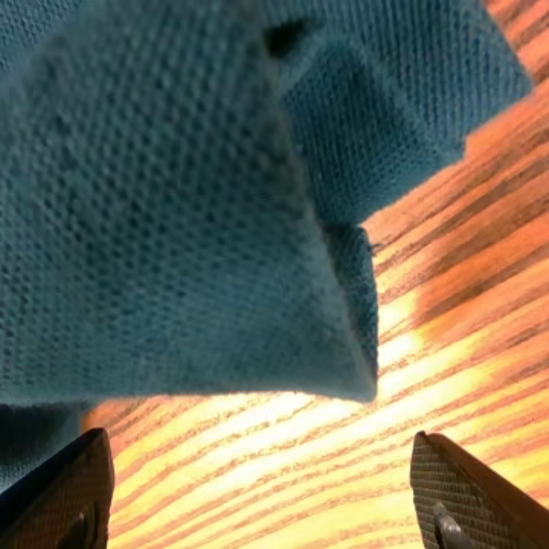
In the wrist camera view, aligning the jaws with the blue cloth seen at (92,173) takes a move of 2 centimetres left and 6 centimetres up.
